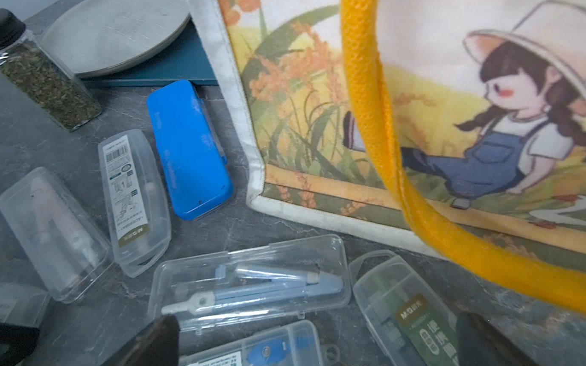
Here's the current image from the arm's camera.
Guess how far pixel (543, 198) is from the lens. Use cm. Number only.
14
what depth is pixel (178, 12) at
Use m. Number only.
0.39
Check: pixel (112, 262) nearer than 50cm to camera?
yep
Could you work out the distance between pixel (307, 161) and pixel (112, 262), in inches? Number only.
7
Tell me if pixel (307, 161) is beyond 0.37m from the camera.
nope
